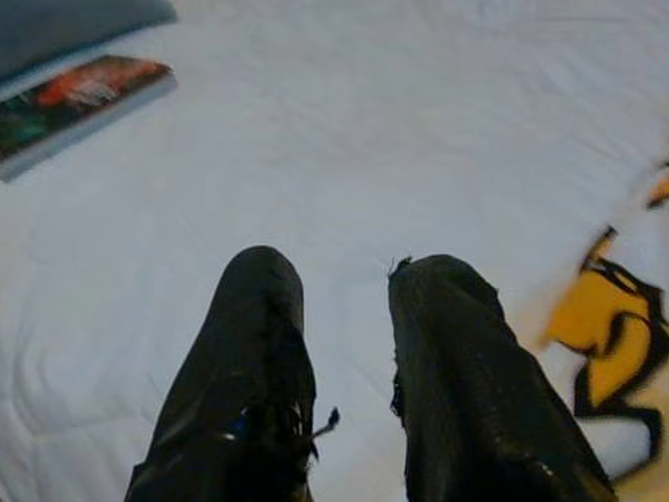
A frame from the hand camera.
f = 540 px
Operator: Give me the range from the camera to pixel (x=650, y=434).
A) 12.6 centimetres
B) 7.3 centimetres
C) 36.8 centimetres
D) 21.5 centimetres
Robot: D
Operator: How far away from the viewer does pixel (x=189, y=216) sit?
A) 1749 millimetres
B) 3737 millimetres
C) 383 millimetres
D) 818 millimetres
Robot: C
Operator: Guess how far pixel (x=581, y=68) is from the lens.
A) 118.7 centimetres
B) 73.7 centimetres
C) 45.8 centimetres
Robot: C
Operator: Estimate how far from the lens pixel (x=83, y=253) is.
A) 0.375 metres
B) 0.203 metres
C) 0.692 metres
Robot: A
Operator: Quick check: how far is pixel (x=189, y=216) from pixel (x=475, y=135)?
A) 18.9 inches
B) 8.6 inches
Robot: B
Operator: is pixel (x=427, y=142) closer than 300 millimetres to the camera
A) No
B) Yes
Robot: A
